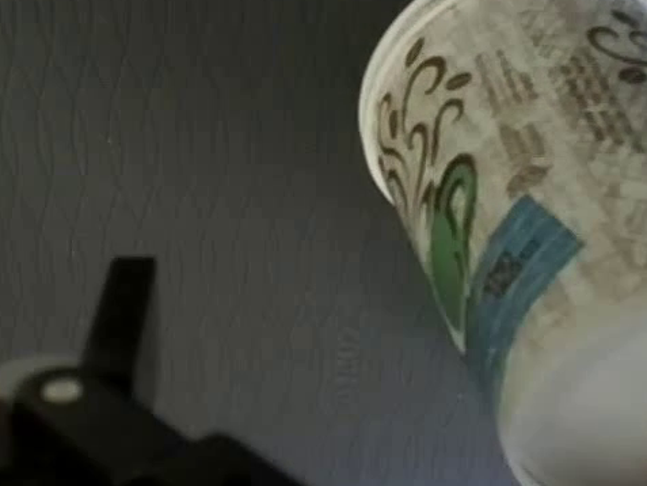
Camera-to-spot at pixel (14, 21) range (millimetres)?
263 mm
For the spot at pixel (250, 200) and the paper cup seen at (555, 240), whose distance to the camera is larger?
the spot at pixel (250, 200)
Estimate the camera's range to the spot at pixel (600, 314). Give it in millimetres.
170 mm
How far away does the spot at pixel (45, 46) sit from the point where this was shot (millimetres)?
268 mm
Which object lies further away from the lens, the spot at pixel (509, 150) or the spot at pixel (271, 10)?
the spot at pixel (271, 10)
